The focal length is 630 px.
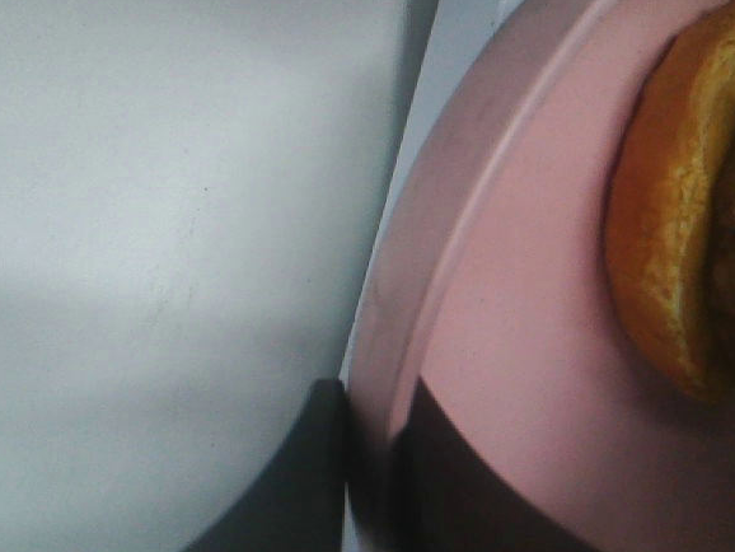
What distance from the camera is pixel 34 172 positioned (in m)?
0.157

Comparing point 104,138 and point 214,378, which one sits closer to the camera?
point 104,138

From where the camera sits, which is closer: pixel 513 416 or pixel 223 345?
pixel 513 416

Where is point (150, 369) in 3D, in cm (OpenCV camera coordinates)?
(-6.3, 2.7, 18.5)

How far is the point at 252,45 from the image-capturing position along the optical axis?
0.613 ft

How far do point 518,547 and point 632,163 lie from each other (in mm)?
98

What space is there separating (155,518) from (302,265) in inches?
3.51

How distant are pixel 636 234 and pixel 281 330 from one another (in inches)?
4.52

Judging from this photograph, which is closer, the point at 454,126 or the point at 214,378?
the point at 454,126

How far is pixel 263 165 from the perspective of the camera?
0.645 ft

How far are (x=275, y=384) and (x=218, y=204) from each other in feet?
0.210

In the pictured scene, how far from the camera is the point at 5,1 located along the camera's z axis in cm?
14.7

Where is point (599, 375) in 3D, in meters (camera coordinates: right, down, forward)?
(0.057, 0.024, 0.159)

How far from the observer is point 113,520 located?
18.7 cm

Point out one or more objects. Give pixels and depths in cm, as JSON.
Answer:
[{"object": "round pink plate", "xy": [518, 293], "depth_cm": 13.6}]

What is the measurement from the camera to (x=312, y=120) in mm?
205

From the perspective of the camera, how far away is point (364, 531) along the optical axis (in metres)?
0.101

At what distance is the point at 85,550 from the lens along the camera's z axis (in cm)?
18.3
